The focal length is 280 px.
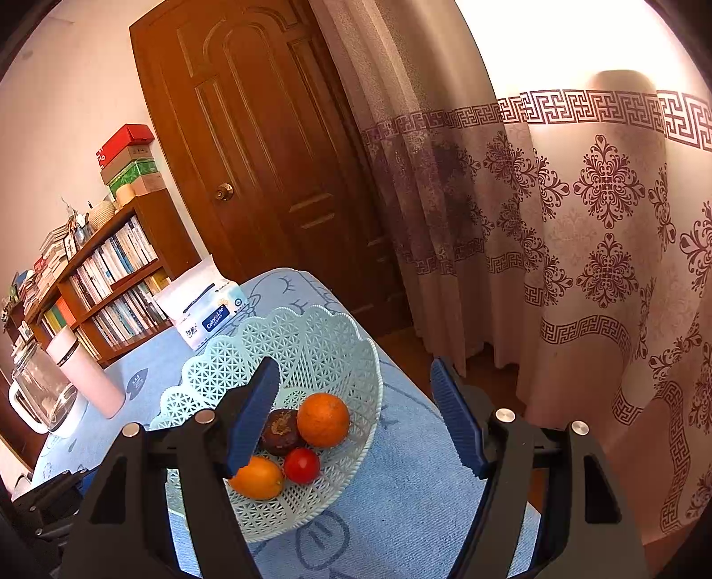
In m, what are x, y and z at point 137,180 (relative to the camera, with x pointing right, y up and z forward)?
(-0.858, 0.432, 0.759)

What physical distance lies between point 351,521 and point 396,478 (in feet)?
0.139

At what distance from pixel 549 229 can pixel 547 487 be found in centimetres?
41.3

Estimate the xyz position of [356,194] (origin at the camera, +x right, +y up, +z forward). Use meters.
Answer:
(0.001, 0.386, 1.073)

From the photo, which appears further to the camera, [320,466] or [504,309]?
[504,309]

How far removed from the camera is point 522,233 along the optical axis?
0.488 m

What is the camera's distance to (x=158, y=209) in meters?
0.845

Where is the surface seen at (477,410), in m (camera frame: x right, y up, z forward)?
(0.039, -0.039, 0.076)

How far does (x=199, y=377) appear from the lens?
23.9 centimetres

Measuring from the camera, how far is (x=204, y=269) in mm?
409

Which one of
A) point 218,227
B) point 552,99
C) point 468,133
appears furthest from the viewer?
point 218,227

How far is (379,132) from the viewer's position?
0.673 m

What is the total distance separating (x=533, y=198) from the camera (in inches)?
16.56

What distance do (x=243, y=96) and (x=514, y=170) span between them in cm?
100.0

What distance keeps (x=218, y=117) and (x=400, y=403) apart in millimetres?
1169

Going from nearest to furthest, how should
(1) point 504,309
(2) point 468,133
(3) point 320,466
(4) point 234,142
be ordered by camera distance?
(3) point 320,466 < (2) point 468,133 < (1) point 504,309 < (4) point 234,142

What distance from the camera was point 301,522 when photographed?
0.096 meters

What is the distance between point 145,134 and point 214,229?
566 mm

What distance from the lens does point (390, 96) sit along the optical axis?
1.814 ft

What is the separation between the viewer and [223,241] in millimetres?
1085

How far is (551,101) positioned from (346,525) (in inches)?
19.32

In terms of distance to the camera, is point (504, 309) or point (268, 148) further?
point (268, 148)

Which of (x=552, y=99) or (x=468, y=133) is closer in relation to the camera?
(x=552, y=99)
